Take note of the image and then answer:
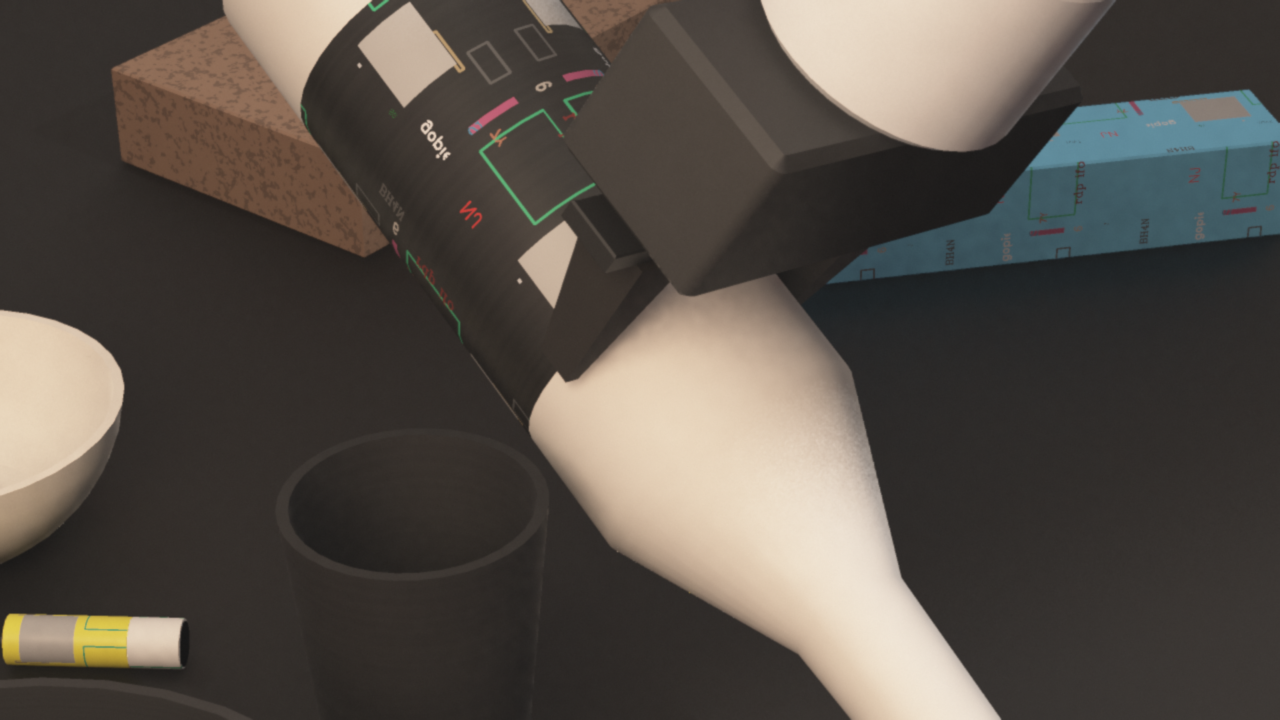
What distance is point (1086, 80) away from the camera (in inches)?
44.47

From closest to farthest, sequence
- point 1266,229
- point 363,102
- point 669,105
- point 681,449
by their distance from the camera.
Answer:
point 669,105 → point 681,449 → point 363,102 → point 1266,229

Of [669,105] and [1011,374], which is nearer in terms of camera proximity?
[669,105]

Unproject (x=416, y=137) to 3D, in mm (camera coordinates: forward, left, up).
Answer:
(742, 57, 57)

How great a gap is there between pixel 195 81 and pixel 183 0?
0.548ft

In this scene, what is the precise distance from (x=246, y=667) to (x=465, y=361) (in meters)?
0.17

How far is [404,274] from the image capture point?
100.3 centimetres

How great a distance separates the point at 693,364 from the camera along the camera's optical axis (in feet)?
2.32

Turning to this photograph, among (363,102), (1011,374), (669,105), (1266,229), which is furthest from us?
(1266,229)

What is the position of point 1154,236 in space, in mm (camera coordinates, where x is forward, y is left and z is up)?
(1010, -179, 43)

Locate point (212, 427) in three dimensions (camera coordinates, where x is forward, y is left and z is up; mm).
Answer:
(920, 136, -21)

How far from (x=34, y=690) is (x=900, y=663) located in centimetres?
20.5

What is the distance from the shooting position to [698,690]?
2.625ft

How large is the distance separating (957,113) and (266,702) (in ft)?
0.90

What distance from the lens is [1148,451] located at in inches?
35.49

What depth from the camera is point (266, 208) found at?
3.398 feet

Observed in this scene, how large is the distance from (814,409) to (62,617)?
0.23 metres

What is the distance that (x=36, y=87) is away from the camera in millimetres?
1135

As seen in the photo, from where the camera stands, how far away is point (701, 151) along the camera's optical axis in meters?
0.64

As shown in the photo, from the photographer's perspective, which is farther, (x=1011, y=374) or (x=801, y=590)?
(x=1011, y=374)

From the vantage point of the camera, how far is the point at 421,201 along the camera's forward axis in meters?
0.74
